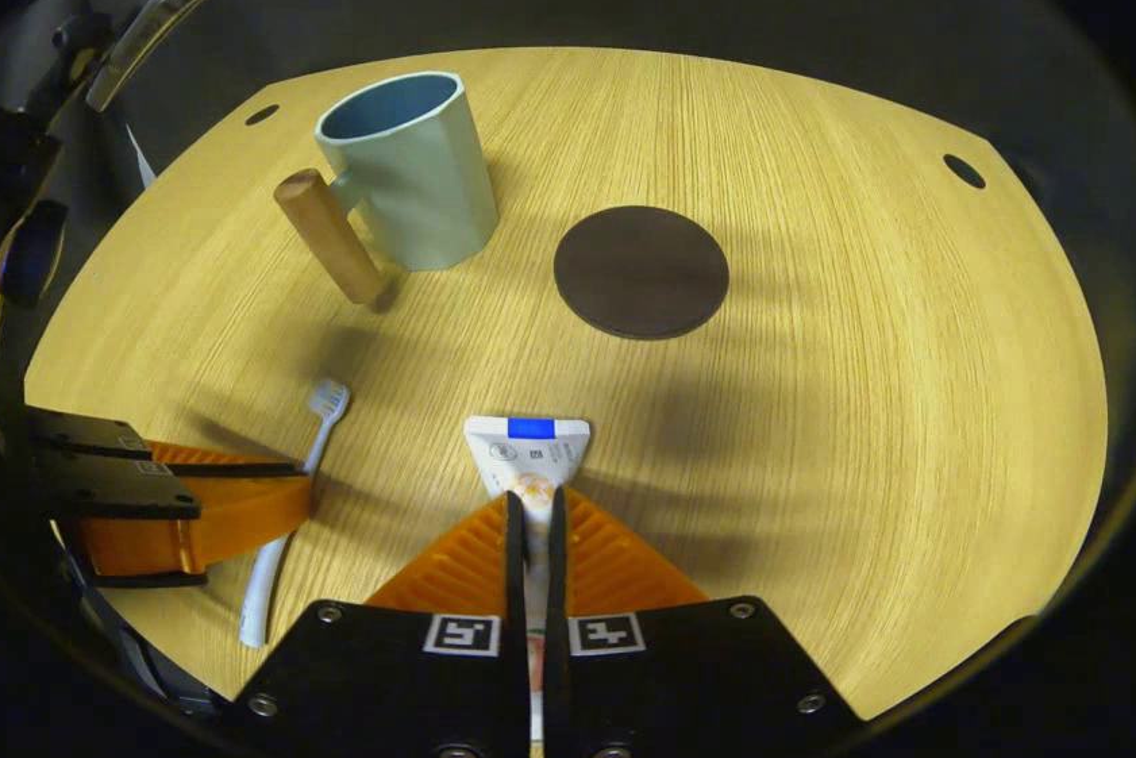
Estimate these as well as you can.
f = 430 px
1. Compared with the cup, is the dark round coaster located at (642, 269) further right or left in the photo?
right
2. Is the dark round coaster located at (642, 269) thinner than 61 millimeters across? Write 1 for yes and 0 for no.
0
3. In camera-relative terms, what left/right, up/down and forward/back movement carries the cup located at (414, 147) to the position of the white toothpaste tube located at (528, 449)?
right 47 millimeters, down 133 millimeters and back 6 millimeters
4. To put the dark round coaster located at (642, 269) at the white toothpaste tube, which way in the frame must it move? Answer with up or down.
down
